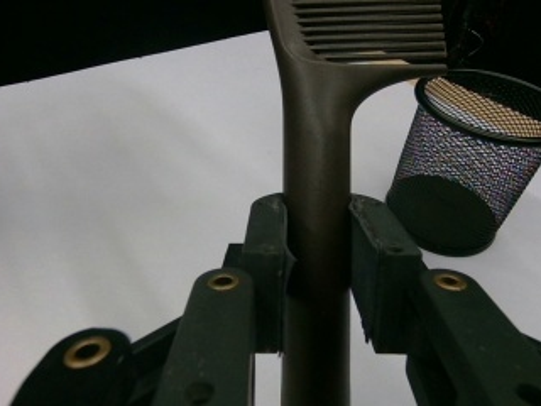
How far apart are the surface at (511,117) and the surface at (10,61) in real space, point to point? 69.8 centimeters
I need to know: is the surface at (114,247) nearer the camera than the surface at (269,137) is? Yes
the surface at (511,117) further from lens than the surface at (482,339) Yes
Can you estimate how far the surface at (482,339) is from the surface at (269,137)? 31.0 centimeters
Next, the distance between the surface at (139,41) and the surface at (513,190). 67.5 centimeters
